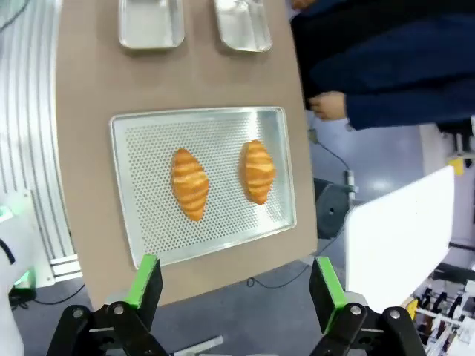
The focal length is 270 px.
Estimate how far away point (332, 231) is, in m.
1.423
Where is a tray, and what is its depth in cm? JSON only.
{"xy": [147, 139], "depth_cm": 50.8}
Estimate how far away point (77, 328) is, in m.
0.073
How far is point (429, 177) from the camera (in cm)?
110.3
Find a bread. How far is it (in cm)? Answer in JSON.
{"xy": [190, 182], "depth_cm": 50.8}
